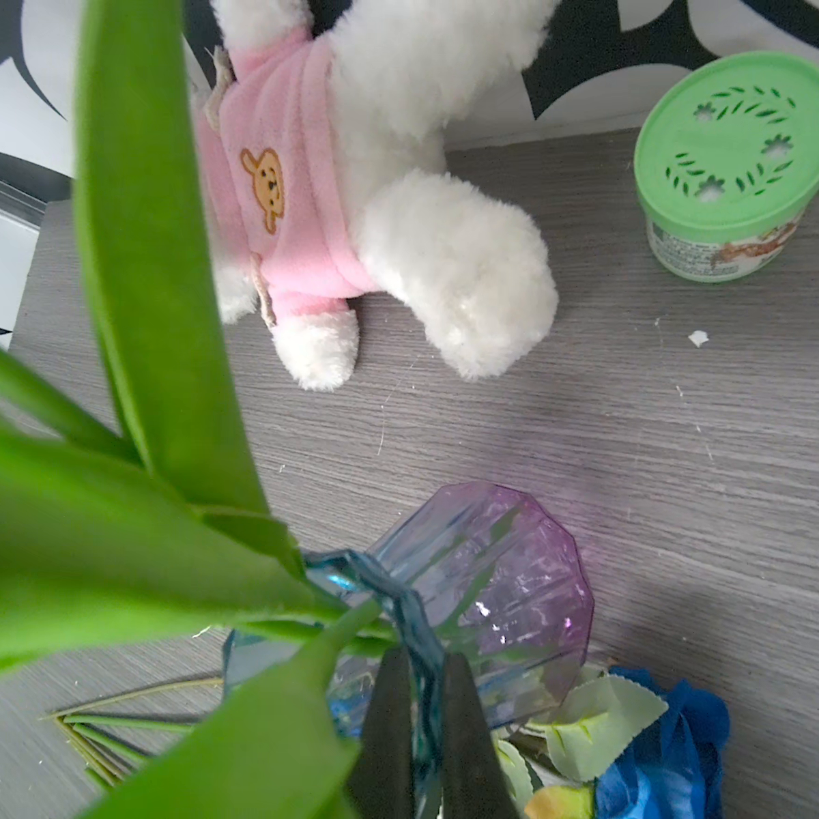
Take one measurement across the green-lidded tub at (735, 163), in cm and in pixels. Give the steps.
Physical span ≈ 6.9 cm
Edges: (650, 114), (806, 207)
Span in the image = sqrt((806 - 650)^2 + (207 - 114)^2) = 182 px
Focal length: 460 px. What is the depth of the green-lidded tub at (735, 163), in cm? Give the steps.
Distance = focal length * physical span / span in the image = 460 * 6.9 / 182 = 17.4 cm
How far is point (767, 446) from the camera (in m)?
0.196
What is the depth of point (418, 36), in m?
0.183
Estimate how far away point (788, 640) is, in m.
0.182
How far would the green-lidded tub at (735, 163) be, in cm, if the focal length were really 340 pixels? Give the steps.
Distance = focal length * physical span / span in the image = 340 * 6.9 / 182 = 12.9 cm
